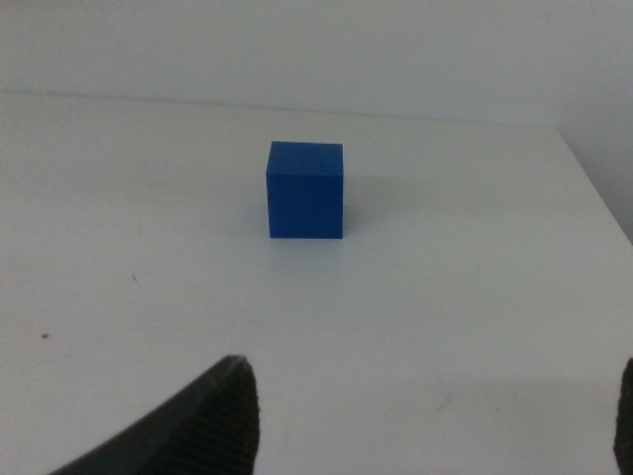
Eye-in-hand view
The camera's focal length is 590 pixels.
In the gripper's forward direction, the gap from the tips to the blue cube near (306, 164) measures 310 millimeters.
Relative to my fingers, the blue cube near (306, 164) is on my left.
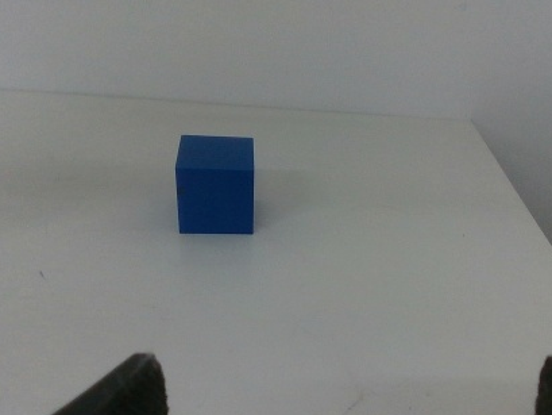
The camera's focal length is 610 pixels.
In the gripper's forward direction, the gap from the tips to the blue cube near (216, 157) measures 312 millimeters.
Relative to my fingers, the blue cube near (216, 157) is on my left.
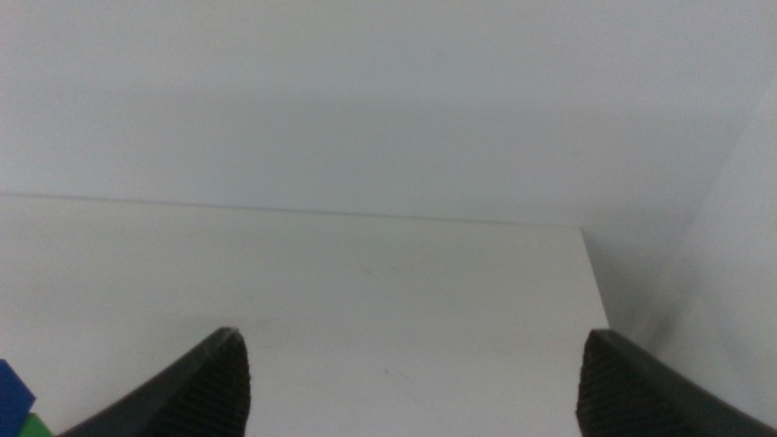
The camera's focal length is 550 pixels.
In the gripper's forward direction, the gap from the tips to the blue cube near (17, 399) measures 209 millimeters.
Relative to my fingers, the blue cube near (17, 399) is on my left.
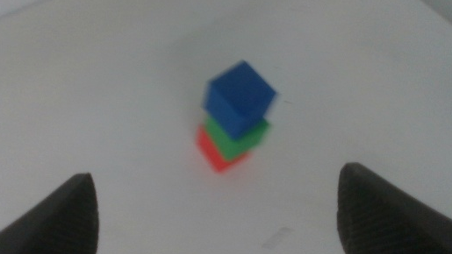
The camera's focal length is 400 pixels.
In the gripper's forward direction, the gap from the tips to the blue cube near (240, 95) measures 259 millimeters.
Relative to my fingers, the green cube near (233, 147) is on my right.
